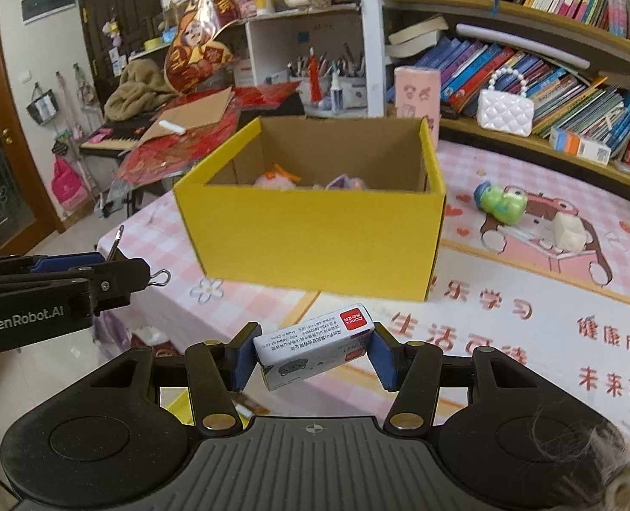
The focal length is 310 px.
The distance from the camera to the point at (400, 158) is 409 mm.
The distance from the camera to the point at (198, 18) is 717 mm.
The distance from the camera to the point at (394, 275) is 276 mm.
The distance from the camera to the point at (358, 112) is 790 mm.
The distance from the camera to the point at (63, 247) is 1774 mm.
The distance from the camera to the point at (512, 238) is 352 mm.
